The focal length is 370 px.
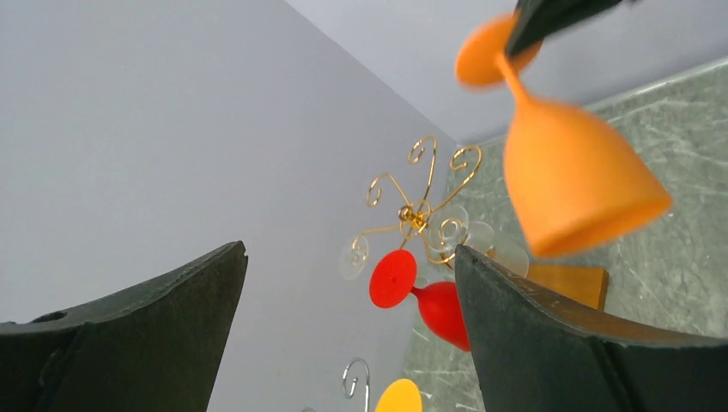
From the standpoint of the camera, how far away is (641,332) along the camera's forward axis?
2.60 inches

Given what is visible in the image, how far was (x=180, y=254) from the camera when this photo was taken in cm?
60.8

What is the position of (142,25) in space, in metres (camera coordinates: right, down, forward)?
(-0.376, -0.312, 0.624)

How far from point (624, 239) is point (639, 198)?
1.521 feet

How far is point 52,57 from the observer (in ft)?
1.792

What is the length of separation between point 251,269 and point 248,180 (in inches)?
6.47

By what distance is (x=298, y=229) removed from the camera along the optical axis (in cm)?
73.8

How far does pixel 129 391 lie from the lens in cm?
7.6

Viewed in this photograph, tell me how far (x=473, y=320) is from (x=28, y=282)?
2.016 feet

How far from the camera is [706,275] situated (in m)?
0.488

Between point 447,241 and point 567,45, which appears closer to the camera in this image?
point 447,241

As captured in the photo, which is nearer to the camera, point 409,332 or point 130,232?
point 130,232

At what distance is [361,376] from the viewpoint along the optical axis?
77.1 cm

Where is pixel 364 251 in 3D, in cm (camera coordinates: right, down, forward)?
(0.2, 6.4, 55.0)

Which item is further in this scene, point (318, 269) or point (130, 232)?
point (318, 269)

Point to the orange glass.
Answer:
(574, 180)

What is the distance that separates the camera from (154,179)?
602 millimetres

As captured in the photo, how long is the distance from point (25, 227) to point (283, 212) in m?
0.380
